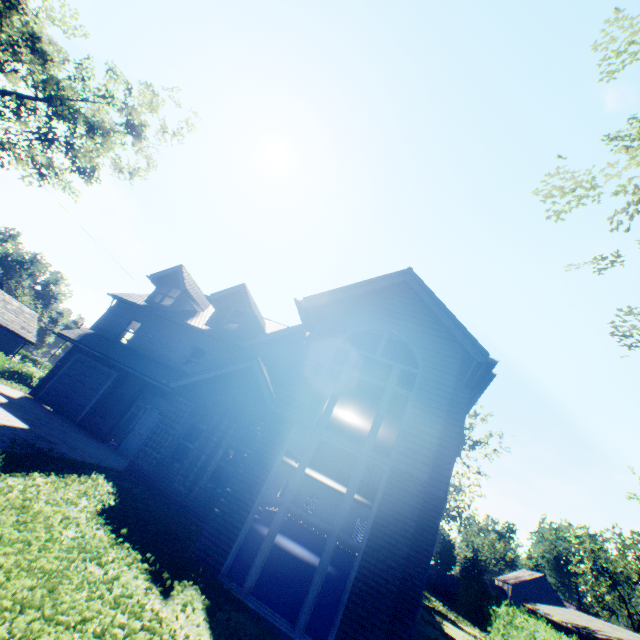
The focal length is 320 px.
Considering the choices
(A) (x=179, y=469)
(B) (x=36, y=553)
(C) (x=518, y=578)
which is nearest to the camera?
(B) (x=36, y=553)

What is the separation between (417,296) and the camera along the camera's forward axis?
9.75m

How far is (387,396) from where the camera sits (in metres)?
8.18

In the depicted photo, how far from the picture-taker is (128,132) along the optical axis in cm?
1994

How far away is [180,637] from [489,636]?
28760mm

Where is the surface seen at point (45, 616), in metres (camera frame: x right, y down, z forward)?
(-3.50, 3.79, 4.09)

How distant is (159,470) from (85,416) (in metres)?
7.52

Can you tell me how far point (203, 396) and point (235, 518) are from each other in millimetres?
6623

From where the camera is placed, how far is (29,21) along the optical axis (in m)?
15.9

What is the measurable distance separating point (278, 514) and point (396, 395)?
22.3 ft

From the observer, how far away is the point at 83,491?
795 cm

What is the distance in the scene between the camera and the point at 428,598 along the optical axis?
24.7 meters

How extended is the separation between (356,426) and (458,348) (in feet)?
39.9

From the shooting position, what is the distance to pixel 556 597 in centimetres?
6272

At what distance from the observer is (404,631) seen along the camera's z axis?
6598 millimetres

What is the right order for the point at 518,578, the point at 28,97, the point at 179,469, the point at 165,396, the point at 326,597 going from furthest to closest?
1. the point at 518,578
2. the point at 28,97
3. the point at 165,396
4. the point at 179,469
5. the point at 326,597

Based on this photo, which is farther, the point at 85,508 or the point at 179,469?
the point at 179,469

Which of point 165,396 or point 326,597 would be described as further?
point 165,396

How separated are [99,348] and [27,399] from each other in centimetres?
373

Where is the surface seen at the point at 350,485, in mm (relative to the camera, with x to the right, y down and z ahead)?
(685, 3715, 7184)

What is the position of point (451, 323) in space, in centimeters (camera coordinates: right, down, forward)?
(349, 9, 848)

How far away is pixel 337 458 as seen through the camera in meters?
31.3

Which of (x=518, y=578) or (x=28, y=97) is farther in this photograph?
(x=518, y=578)
